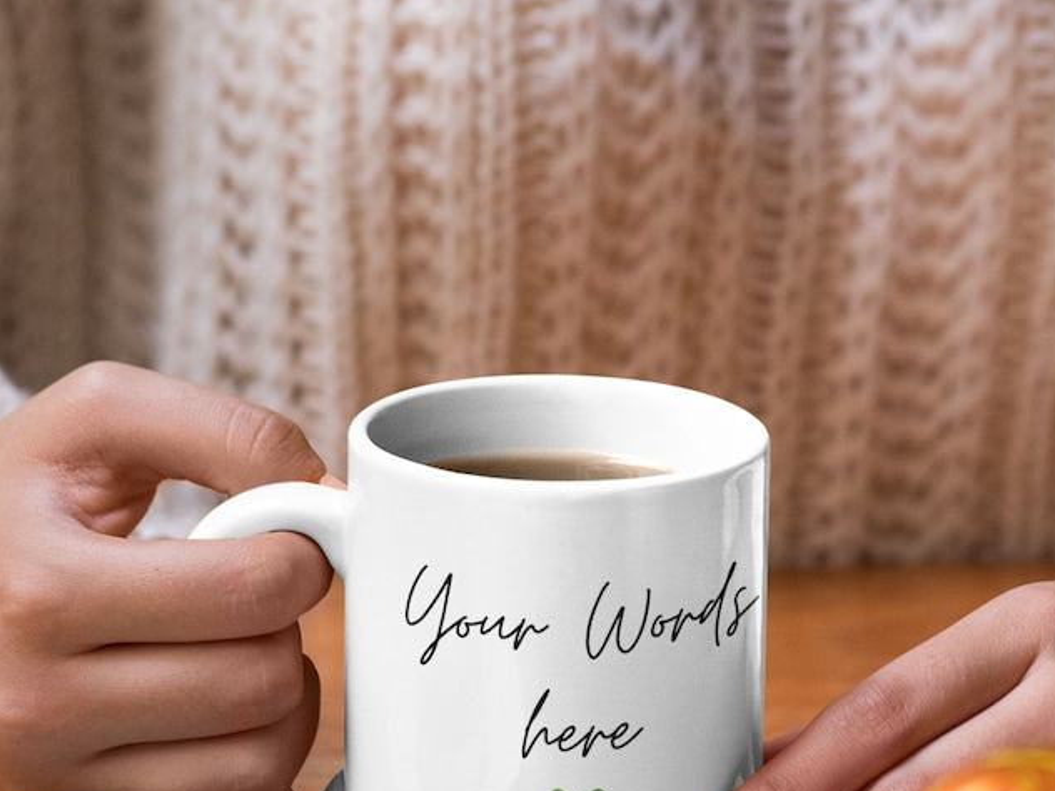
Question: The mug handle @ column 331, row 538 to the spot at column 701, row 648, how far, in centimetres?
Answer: 8.0

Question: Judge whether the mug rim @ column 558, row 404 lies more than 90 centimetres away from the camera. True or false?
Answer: false

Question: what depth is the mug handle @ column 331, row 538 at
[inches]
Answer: 21.5

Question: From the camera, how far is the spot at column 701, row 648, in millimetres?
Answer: 518

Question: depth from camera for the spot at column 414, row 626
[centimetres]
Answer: 51.6

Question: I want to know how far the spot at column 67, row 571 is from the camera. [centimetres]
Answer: 56.7

